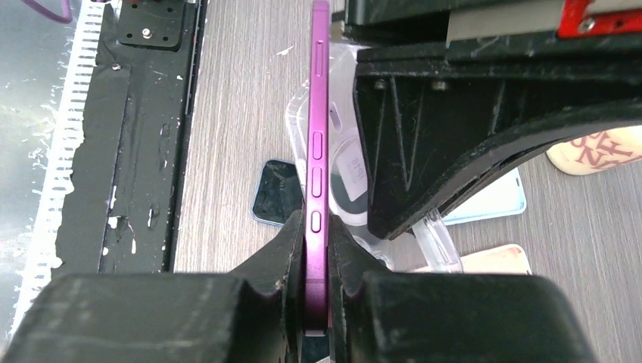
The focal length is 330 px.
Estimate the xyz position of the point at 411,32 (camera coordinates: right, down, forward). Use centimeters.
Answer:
(3.0, -5.1, 11.0)

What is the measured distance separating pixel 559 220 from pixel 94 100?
56.6 cm

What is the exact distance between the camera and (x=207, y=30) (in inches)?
15.78

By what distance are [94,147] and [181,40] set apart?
0.159 meters

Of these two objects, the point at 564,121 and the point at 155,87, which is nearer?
the point at 564,121

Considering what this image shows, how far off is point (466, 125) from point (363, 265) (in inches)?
2.15

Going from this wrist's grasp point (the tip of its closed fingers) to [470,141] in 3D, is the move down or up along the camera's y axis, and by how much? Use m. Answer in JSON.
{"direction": "up", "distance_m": 0.030}

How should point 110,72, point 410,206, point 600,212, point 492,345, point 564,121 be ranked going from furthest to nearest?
point 600,212 > point 110,72 > point 410,206 > point 564,121 > point 492,345

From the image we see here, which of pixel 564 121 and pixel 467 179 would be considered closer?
pixel 564 121

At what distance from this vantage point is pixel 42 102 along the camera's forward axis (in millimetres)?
353

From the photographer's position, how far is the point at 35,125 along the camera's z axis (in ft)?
1.137

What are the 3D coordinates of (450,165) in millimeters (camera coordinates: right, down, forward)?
(43, -6, 112)

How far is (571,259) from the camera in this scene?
39.2 cm

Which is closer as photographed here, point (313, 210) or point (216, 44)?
point (313, 210)

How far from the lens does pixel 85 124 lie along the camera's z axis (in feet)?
1.157

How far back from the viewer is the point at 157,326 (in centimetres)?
3.1

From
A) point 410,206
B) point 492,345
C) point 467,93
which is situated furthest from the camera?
point 410,206

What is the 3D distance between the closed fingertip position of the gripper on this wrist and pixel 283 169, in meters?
0.220

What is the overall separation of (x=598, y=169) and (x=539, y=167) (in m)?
0.058

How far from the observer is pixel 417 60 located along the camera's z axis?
0.105m

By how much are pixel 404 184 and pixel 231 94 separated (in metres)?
0.307

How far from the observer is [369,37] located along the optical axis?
0.118 metres

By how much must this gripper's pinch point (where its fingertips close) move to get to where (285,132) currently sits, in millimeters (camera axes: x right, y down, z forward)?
(-40, -75, 233)

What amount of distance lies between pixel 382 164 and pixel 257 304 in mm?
106

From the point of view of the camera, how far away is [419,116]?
11.8cm

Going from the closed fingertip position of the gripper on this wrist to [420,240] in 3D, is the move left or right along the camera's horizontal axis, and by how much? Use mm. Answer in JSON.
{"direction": "right", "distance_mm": 47}

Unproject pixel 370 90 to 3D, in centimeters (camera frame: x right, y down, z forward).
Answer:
(1.9, -3.7, 13.2)
